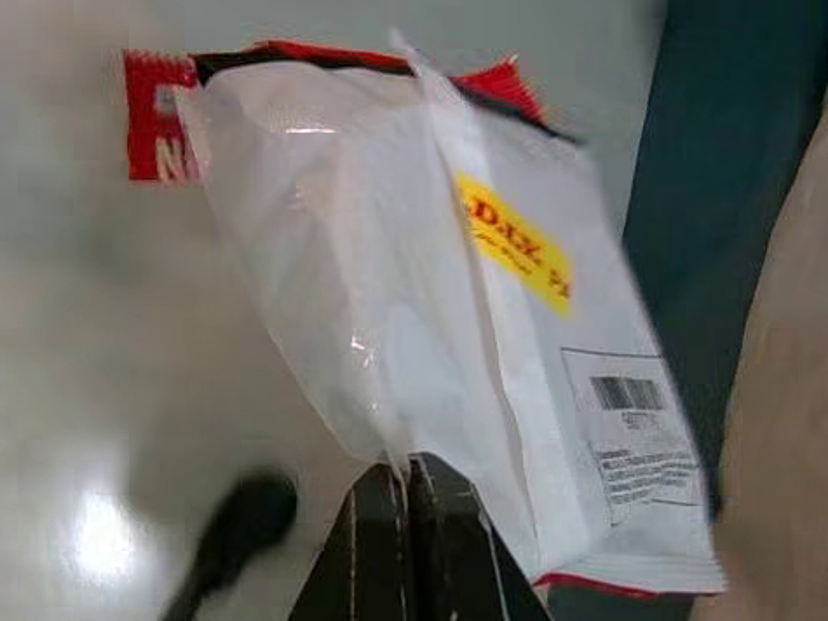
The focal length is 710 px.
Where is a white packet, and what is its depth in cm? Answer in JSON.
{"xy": [427, 342], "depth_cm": 12.5}
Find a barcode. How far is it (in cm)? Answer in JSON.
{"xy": [621, 393], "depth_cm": 16.6}
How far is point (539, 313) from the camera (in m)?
0.154
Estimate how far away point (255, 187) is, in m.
0.129
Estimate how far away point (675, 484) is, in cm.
16.8
